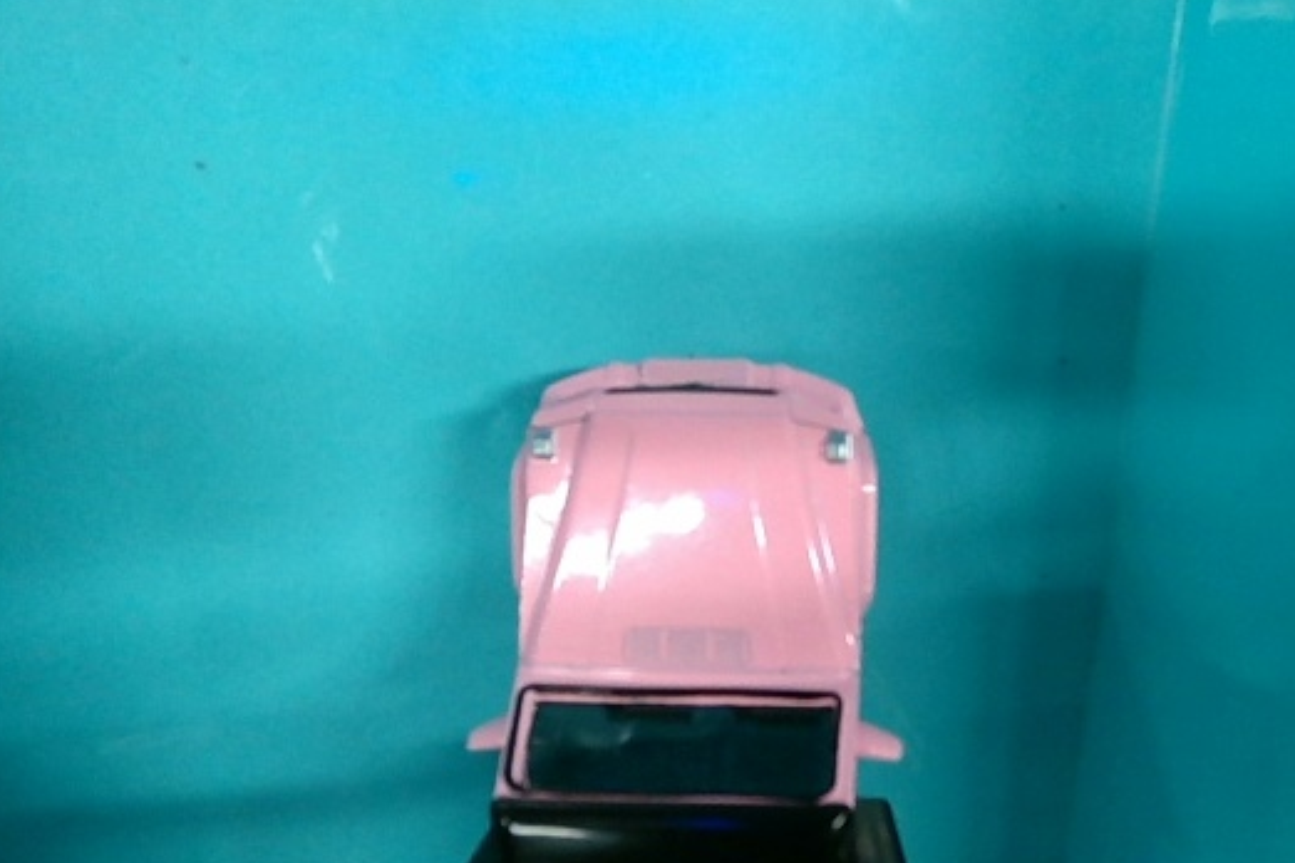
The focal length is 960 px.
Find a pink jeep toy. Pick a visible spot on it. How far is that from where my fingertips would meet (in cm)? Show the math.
Where the fingertips would meet: pixel (701, 851), depth ≈ 16.4 cm
Pink jeep toy: pixel (690, 497), depth ≈ 14.2 cm
Forward = object depth - fingertip depth = 14.2 - 16.4 = -2.2 cm
Right of the fingertips ≈ 0.0 cm
Down from the fingertips ≈ -6.1 cm
Straight-line distance = √(forward² + right² + down²) = √((-2.2)² + 0.0² + (-6.1)²) = 6.5 cm
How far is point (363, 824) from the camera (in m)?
0.178
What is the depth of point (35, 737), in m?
0.158
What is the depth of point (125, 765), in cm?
16.3
